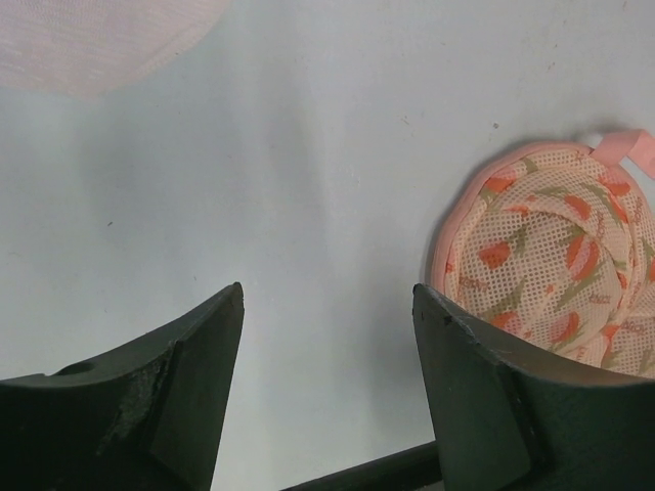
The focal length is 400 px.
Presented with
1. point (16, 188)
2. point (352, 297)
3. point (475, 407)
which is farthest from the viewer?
point (352, 297)

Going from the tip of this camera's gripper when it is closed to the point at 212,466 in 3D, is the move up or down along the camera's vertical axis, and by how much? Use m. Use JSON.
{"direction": "down", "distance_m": 0.048}

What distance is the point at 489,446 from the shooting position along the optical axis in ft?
0.259

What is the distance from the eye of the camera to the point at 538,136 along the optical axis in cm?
30.0

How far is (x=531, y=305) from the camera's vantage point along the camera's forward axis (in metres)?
0.265

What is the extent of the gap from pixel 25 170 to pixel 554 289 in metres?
0.321

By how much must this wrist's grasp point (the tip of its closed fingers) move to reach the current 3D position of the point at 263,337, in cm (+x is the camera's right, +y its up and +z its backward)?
(-3.9, -4.8, -11.5)

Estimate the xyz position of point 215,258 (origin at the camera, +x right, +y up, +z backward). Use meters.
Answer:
(-0.067, -0.012, -0.246)

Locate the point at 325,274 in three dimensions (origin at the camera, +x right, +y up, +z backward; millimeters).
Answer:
(1, -24, -270)

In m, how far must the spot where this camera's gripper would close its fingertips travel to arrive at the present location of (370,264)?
0.133

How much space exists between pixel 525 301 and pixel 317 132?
0.580 ft

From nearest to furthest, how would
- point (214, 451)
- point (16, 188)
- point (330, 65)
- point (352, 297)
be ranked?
point (214, 451) < point (16, 188) < point (330, 65) < point (352, 297)

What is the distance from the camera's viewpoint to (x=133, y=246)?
232 millimetres

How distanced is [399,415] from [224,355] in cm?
22.9

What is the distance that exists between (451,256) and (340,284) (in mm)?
77

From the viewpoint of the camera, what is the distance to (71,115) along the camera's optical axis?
21.0 cm

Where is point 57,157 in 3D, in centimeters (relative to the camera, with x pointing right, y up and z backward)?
(-14.1, 4.2, -21.3)

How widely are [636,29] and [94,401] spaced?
0.414 m

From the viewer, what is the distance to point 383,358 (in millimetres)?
295

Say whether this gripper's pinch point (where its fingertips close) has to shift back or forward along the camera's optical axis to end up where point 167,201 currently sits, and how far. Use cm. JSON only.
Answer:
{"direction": "forward", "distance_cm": 8.3}

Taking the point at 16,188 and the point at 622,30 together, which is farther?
the point at 622,30

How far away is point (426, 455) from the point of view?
328mm

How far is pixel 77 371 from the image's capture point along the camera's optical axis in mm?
73

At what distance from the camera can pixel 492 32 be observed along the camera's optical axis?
0.274 metres

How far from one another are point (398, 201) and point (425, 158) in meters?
0.035

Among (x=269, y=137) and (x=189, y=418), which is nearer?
(x=189, y=418)

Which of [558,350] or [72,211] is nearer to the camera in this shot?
[72,211]
